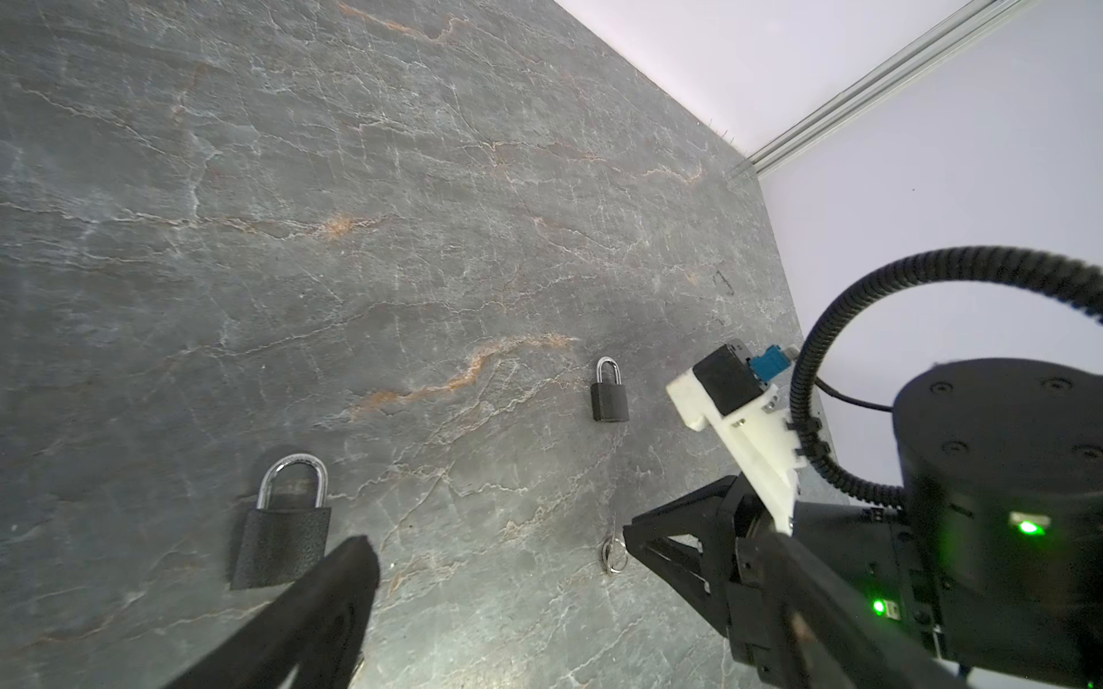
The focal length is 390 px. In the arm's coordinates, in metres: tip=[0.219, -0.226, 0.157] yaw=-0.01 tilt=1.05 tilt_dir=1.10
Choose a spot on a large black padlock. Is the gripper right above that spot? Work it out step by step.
Large black padlock: at (283, 537)
Where the gripper would land: (378, 545)
Gap right in the image: about -0.043 m
Gap up in the image: about 0.005 m
Image right, in the arm's axes = (cos(yaw), sin(yaw)) = (cos(-0.01), sin(-0.01)) = (1.000, -0.010)
Image up, in the arm's axes = (-sin(yaw), cos(yaw)) = (0.010, 1.000)
Move = gap right * image right + gap up * image up = -0.043 * (1.000, -0.010) + 0.005 * (0.010, 1.000) = (-0.043, 0.005) m
Target = tip + move = (0.219, -0.226) + (-0.043, 0.005) = (0.176, -0.221) m
Length of the move = sqrt((-0.043)^2 + 0.005^2) = 0.043 m
Lined up (within 0.02 m)? 0.043 >= 0.02, so no
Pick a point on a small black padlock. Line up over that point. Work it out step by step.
Small black padlock: at (609, 397)
Where the gripper would land: (378, 545)
Gap right in the image: about 0.157 m
Gap up in the image: about 0.099 m
Image right, in the arm's axes = (cos(yaw), sin(yaw)) = (cos(-0.01), sin(-0.01)) = (1.000, -0.010)
Image up, in the arm's axes = (-sin(yaw), cos(yaw)) = (0.010, 1.000)
Move = gap right * image right + gap up * image up = 0.157 * (1.000, -0.010) + 0.099 * (0.010, 1.000) = (0.158, 0.097) m
Target = tip + move = (0.219, -0.226) + (0.158, 0.097) = (0.377, -0.129) m
Length of the move = sqrt(0.158^2 + 0.097^2) = 0.185 m
Lined up before moving (within 0.02 m)? 0.185 >= 0.02, so no
